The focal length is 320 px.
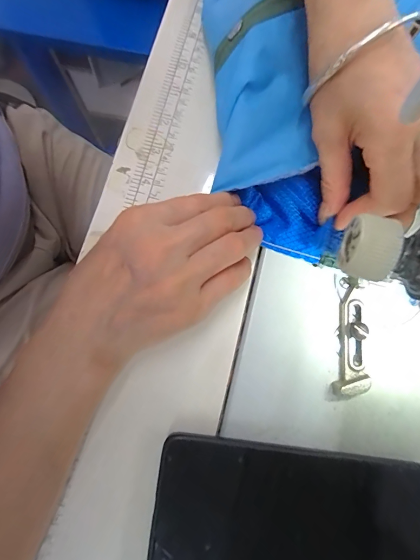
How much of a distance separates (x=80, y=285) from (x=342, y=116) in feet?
0.574

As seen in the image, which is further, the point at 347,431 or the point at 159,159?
the point at 159,159

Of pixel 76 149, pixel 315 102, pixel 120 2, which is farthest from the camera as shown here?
pixel 120 2

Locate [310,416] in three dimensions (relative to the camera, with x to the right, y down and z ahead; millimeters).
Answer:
(65, 88, 208)

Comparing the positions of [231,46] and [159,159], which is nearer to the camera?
[231,46]

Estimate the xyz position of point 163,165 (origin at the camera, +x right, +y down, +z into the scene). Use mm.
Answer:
(-35, -86, 244)

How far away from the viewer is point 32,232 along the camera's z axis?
16.87 inches

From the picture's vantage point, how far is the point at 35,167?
0.412 metres

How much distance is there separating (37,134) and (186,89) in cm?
26.4

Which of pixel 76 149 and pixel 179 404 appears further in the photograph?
pixel 76 149

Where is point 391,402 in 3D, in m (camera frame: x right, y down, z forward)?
(0.118, 0.079, 0.211)

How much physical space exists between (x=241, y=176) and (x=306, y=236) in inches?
2.41

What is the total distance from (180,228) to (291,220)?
3.53 inches

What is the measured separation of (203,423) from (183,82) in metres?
0.256

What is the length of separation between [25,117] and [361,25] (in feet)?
1.360

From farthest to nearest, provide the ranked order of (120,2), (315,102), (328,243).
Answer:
(120,2)
(328,243)
(315,102)

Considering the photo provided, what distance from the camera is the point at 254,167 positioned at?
21.7cm

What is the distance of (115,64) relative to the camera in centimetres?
66.9

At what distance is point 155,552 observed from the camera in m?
0.181

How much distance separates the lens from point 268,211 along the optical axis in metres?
0.235

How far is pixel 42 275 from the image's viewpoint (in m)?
0.412

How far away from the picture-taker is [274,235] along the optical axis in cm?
22.9

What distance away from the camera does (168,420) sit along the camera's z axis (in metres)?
0.206
